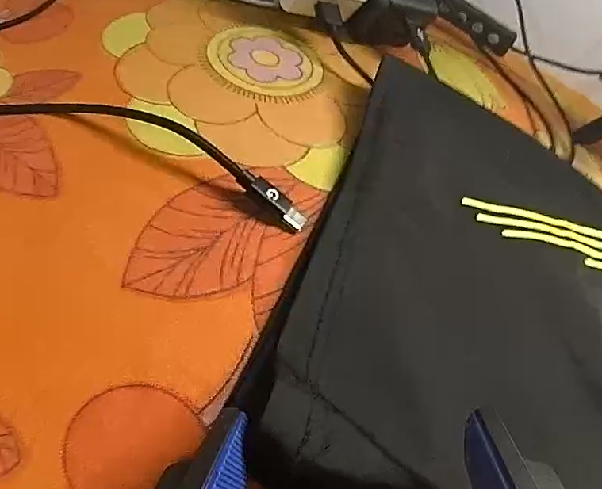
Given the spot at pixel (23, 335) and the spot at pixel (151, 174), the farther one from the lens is the spot at pixel (151, 174).
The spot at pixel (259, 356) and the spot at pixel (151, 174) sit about 82 mm from each other.
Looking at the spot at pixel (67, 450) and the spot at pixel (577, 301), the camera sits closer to the spot at pixel (67, 450).
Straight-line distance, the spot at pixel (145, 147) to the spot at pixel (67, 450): 117 mm.
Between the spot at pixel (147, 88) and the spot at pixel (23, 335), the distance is 124 mm.
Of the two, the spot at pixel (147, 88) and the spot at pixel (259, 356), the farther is the spot at pixel (147, 88).
